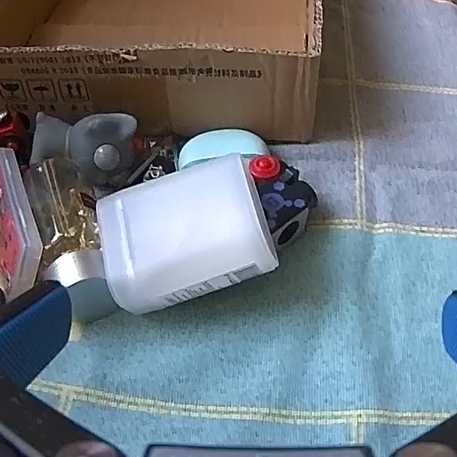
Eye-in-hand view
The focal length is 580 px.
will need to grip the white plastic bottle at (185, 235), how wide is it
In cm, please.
8.5 cm wide.
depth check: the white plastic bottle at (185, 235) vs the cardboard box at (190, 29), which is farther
It would be the cardboard box.
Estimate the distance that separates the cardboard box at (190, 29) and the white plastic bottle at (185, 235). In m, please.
It comes to 0.261 m.
